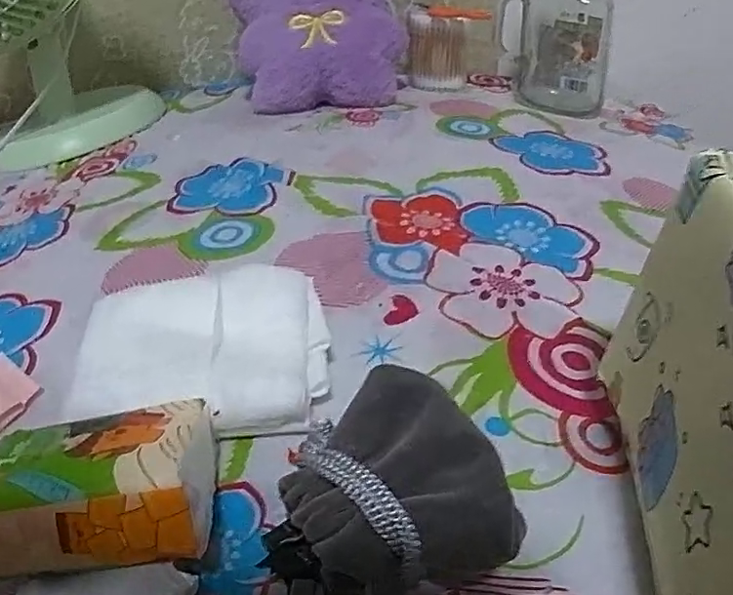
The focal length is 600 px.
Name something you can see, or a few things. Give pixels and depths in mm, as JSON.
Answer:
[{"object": "grey drawstring pouch", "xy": [408, 493], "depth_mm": 127}]

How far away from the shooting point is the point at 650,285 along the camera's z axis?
0.160m

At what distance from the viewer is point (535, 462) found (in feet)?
0.588

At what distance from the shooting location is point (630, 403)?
0.558 ft

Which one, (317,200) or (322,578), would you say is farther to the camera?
(317,200)

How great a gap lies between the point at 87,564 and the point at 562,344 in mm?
184

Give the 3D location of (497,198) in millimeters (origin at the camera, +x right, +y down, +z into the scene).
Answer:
(73, -58, 335)

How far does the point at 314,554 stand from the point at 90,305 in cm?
18.5

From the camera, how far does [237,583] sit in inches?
5.70

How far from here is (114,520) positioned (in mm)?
124

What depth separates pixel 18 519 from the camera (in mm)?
120

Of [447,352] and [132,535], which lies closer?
[132,535]

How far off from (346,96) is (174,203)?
0.195 metres

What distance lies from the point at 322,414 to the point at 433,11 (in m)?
0.419

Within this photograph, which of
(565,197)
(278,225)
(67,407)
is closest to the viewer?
(67,407)

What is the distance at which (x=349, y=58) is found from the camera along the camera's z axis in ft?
1.513

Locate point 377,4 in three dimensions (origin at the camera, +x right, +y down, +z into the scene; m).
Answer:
(0.011, -0.254, 0.472)

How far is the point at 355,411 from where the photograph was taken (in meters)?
0.149
